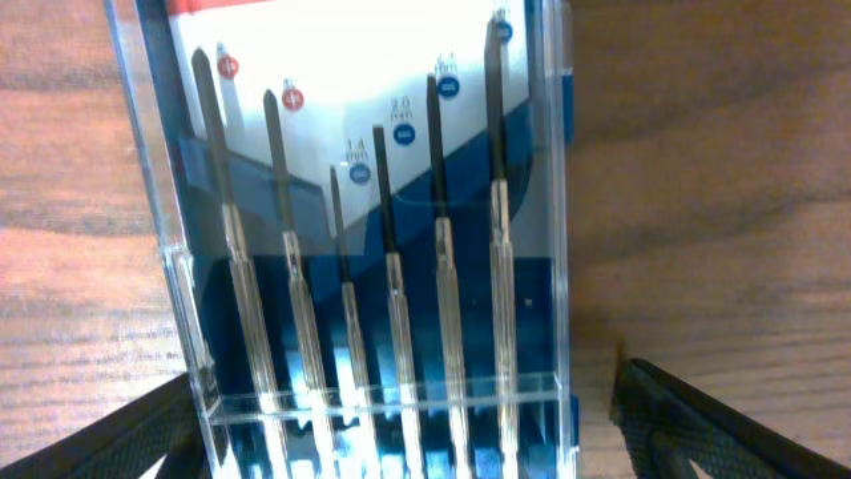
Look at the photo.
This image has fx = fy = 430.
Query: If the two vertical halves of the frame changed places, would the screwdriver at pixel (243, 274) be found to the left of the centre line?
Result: no
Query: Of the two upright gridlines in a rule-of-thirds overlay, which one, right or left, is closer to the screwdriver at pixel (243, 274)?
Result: left
